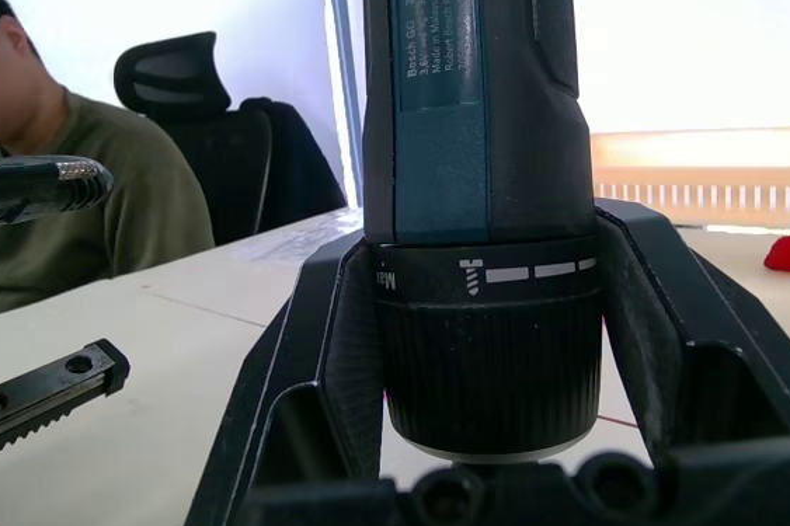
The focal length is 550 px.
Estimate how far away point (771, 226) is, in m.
0.511
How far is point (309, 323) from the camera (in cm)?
6.9
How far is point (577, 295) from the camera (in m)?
0.081
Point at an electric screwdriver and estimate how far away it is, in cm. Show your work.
Position in the image: (479, 197)
Edges: (365, 172), (589, 157)
Apparent size = √((589 − 365)² + (172 − 157)²) = 225 px
Real size ≈ 3.5 cm
Depth = focal length × real size / apparent size = 550 × 3.5 / 225 = 8.6 cm
